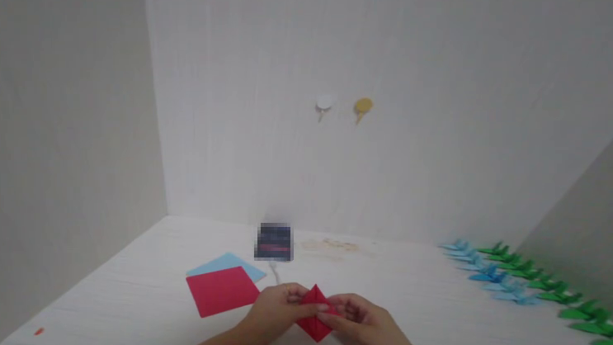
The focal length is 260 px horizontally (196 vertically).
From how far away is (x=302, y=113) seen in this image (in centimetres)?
54.0

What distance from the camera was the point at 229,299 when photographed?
34.6 centimetres

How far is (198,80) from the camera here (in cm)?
51.0

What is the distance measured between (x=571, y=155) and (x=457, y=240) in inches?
11.63

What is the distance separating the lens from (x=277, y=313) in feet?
0.858

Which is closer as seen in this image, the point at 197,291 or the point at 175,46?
the point at 197,291

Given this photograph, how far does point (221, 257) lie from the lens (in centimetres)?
45.5

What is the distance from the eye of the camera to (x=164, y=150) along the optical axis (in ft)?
1.820

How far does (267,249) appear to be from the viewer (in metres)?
0.507

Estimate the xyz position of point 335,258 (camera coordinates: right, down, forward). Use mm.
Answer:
(58, 236, 522)

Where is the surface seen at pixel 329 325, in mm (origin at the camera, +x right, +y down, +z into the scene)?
(29, 244, 288)

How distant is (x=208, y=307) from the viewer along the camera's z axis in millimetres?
324

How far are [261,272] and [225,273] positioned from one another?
6.4 cm

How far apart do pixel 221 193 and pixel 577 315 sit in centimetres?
71.3

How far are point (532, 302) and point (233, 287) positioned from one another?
0.520 m

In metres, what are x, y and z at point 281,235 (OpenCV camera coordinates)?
(-0.062, 0.201, 0.592)

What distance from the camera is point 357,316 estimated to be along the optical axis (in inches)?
12.58

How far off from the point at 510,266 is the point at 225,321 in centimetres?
63.1

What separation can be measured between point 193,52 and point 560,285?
87.5 cm
